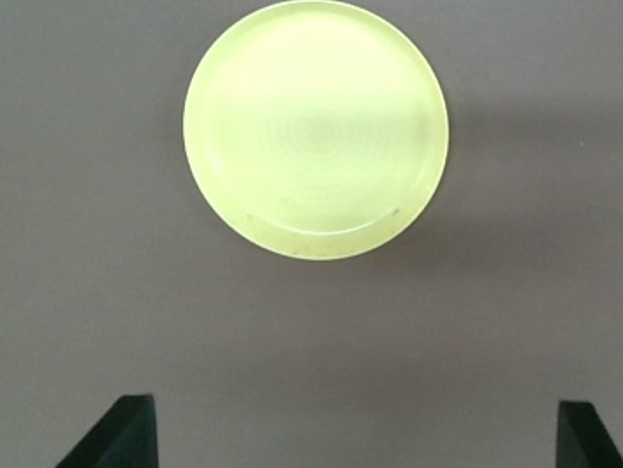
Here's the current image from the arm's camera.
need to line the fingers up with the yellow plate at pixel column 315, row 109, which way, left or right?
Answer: left
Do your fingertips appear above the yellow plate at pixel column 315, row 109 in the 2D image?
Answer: no
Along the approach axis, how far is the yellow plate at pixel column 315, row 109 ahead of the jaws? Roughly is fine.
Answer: around 13 inches
